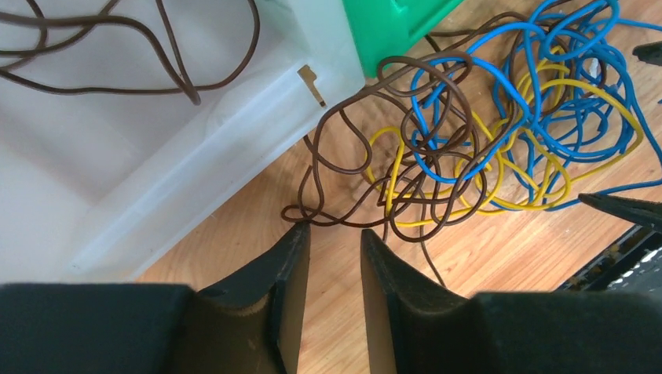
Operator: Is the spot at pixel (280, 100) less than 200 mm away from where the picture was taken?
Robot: yes
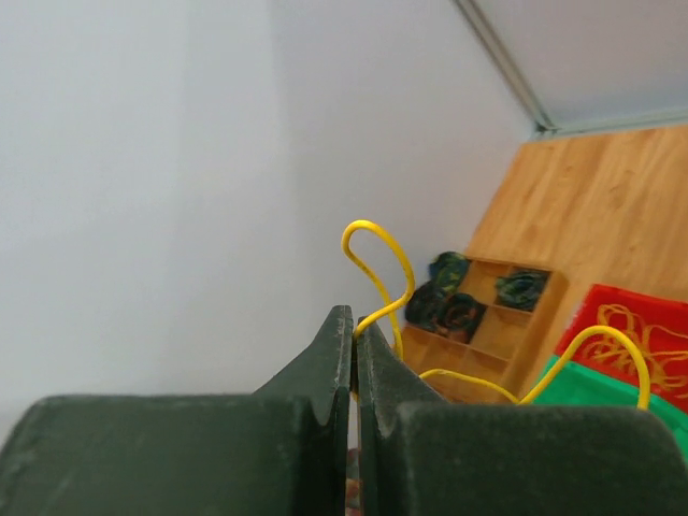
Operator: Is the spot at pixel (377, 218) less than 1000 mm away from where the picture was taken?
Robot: yes
